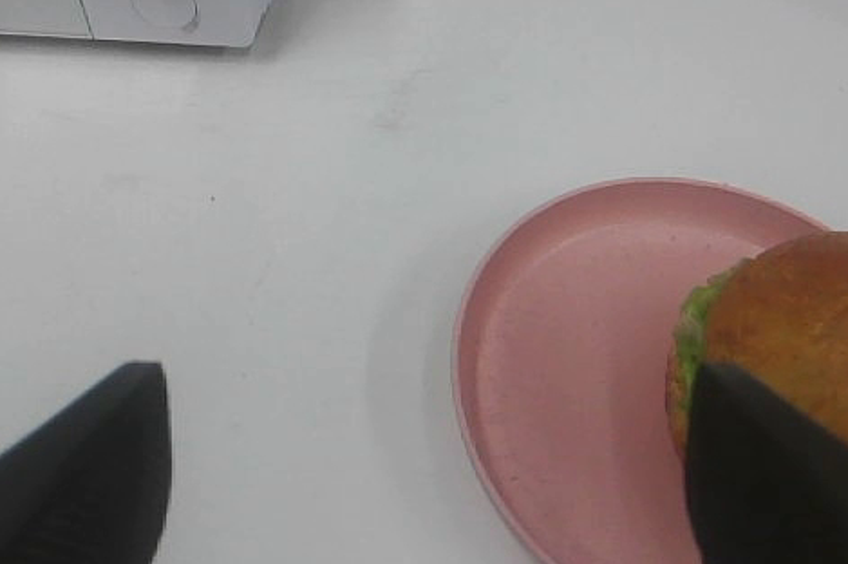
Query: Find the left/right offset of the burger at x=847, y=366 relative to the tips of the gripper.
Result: Right by 127 mm.
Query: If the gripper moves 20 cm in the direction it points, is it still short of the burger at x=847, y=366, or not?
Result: No.
